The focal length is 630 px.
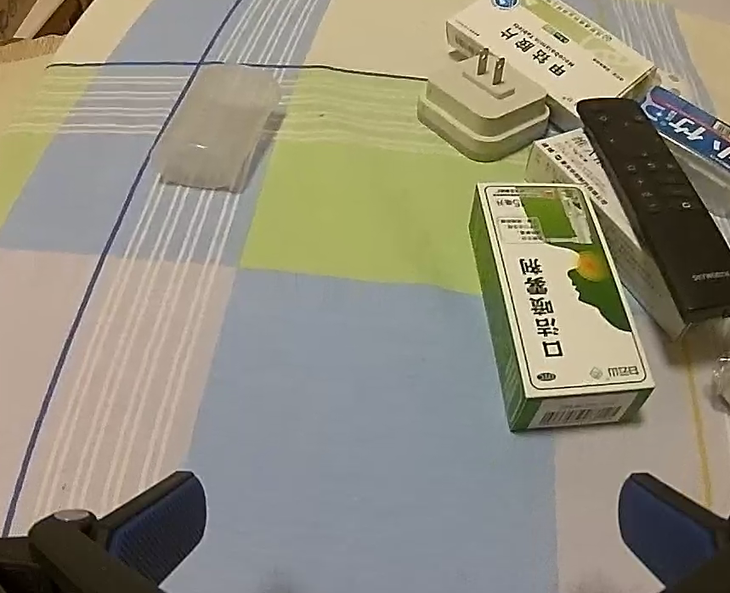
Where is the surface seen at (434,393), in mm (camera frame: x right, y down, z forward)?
(28, 40, 259)

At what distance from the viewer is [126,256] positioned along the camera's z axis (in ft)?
0.99

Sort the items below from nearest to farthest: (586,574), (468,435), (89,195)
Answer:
1. (586,574)
2. (468,435)
3. (89,195)

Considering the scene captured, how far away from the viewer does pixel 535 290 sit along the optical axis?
0.25 meters

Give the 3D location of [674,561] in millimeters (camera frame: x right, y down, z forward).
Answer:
(57, 49, 101)

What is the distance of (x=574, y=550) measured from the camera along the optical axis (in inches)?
8.59

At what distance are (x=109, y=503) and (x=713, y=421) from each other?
0.850 feet

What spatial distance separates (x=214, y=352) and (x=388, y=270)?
0.09m

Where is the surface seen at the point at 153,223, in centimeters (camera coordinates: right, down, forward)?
(-10.9, -3.8, 31.4)

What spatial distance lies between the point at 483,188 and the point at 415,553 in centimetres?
16.4

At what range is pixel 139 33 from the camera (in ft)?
1.40

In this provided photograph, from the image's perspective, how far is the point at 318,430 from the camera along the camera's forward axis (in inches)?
9.79

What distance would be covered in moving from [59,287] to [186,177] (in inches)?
3.46

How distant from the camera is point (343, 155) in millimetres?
346

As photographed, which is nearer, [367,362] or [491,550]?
[491,550]

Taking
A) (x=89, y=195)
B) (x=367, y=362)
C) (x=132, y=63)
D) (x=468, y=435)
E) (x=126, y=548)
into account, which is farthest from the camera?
(x=132, y=63)

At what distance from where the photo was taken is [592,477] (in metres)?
0.24

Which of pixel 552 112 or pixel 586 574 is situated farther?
pixel 552 112

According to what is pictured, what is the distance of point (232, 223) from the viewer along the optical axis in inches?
12.35

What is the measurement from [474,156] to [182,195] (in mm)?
160

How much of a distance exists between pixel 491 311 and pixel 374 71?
20.2 cm

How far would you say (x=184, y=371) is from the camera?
0.26m

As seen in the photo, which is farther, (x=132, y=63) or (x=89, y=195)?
(x=132, y=63)
